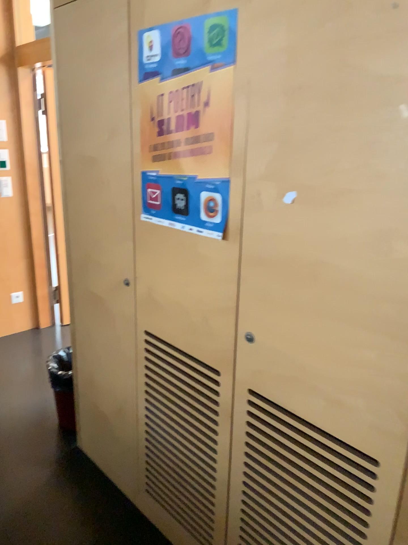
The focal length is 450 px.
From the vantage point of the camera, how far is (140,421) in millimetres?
1885

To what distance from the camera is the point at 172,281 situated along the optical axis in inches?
60.4

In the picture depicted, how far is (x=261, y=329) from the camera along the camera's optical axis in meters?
1.26

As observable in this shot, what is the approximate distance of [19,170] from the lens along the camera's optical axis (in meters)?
3.45

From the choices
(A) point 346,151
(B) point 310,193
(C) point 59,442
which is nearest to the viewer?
(A) point 346,151

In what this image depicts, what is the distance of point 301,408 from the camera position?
120cm

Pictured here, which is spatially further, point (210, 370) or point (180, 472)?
point (180, 472)

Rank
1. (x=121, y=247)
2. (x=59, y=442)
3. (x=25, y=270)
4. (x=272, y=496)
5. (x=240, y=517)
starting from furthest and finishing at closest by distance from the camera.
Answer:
(x=25, y=270)
(x=59, y=442)
(x=121, y=247)
(x=240, y=517)
(x=272, y=496)

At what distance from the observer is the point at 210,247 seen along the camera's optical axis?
136 centimetres

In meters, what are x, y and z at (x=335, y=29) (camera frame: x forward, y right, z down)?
(0.95, 0.28, -0.49)

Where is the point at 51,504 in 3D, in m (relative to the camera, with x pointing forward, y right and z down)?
(2.00, -0.67, 1.05)

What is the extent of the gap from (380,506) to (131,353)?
1053 mm

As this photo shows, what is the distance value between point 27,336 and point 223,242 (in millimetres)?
2822

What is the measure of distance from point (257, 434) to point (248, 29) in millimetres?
1114

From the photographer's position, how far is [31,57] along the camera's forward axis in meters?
3.14

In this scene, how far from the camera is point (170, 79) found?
135 cm

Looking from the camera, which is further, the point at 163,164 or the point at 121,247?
the point at 121,247

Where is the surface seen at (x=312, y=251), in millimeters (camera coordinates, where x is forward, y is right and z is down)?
(1088, 262, -37)

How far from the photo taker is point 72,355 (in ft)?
7.40

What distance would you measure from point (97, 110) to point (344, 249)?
112cm

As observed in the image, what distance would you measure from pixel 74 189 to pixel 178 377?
0.91 meters

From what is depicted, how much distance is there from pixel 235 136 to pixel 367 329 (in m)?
0.60

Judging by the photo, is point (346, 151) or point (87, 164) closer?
point (346, 151)
